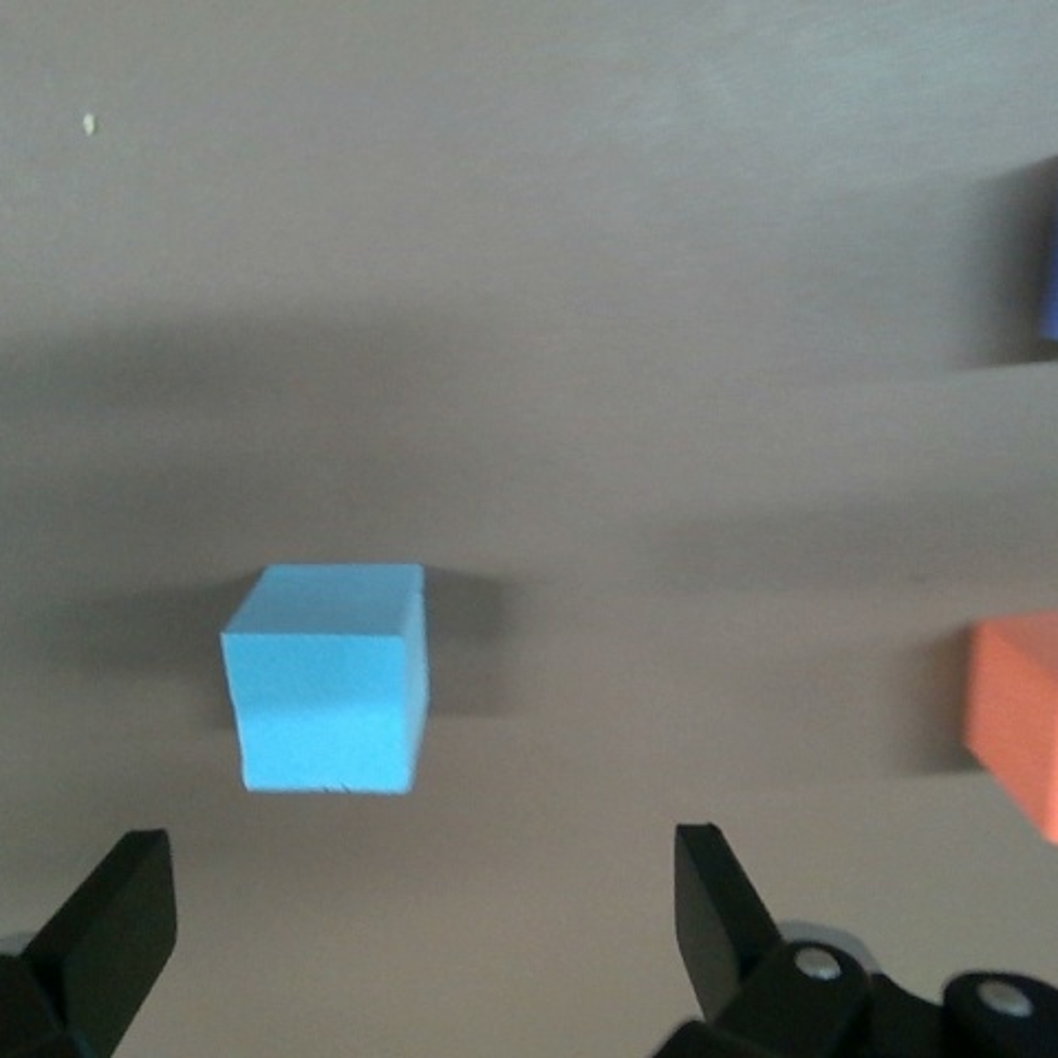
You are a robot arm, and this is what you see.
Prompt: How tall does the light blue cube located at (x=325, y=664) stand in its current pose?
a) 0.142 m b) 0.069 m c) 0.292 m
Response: b)

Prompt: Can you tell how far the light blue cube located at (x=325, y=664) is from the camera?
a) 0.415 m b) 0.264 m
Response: b)

